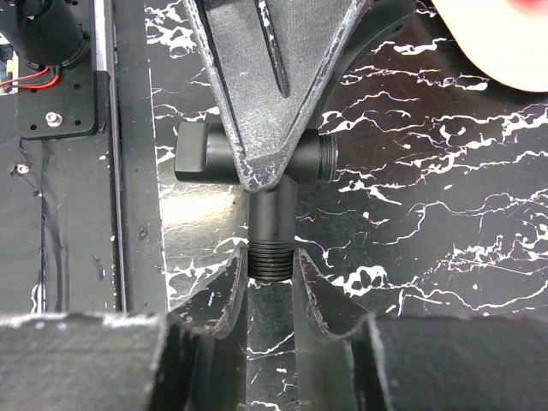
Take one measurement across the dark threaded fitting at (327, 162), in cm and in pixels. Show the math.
Real span ≈ 1.9 cm
Endpoints: (326, 182), (330, 134)
Span in the image = √((330 − 326)² + (182 − 134)²) = 48 px
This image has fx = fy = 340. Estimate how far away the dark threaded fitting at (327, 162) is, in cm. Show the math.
Depth = focal length × real span / span in the image = 340 × 1.9 / 48 = 13.5 cm
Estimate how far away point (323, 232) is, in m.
0.324
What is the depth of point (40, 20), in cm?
27.8
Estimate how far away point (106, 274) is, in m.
0.297
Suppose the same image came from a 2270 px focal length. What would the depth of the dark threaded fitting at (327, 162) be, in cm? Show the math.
Depth = focal length × real span / span in the image = 2270 × 1.9 / 48 = 89.9 cm
